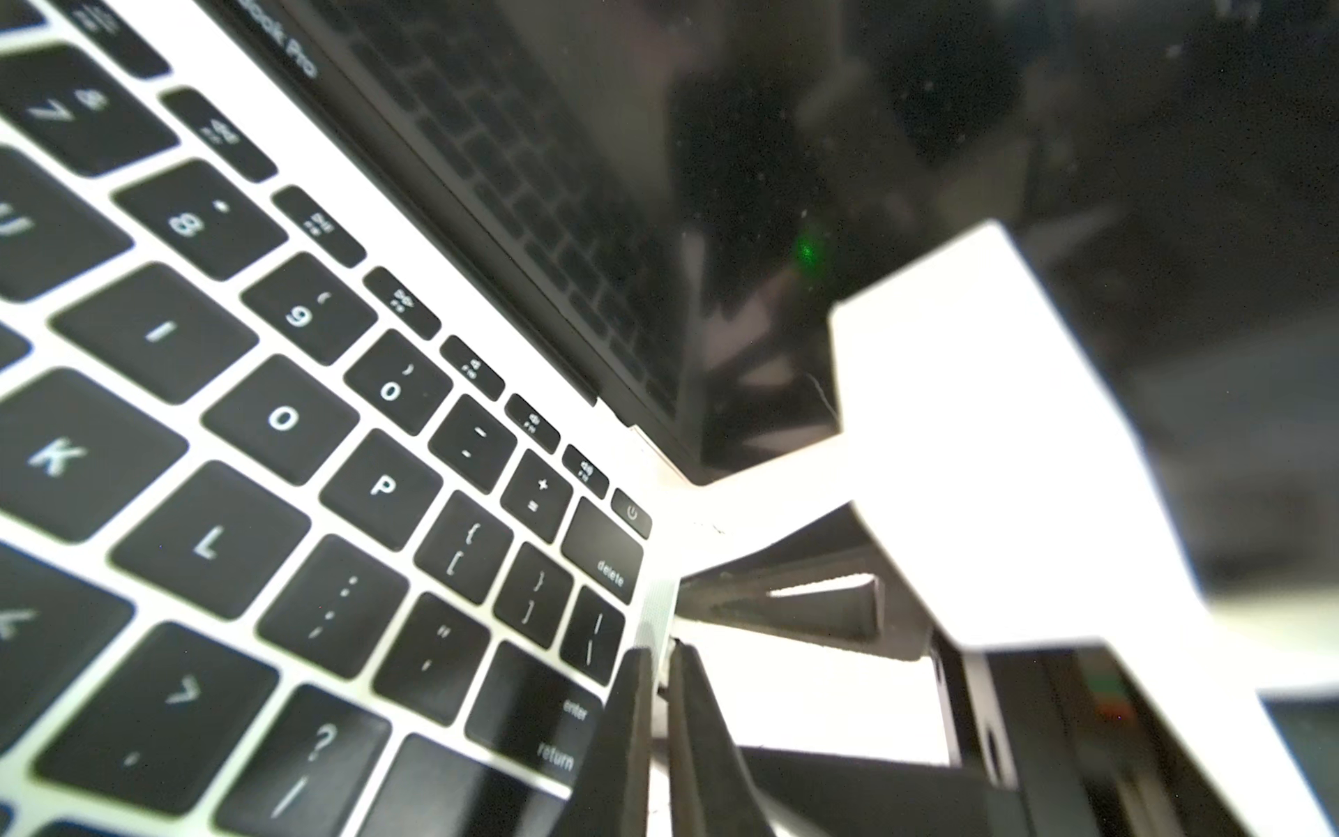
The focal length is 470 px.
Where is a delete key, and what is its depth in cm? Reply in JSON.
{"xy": [605, 555], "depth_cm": 12.1}
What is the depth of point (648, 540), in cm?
13.6
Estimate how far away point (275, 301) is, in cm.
8.2
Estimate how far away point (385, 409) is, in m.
0.090
